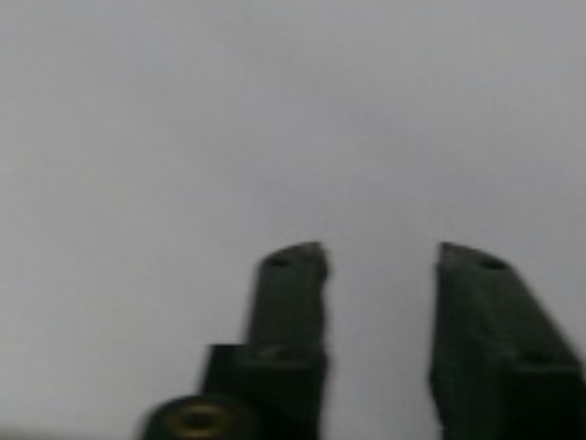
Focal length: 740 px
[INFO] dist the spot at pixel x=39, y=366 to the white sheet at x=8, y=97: 7.2 cm
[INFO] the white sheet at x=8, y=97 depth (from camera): 18.9 cm
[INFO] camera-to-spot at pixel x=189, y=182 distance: 17.7 cm
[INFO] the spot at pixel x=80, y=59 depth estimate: 19.5 cm
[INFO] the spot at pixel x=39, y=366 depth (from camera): 15.6 cm
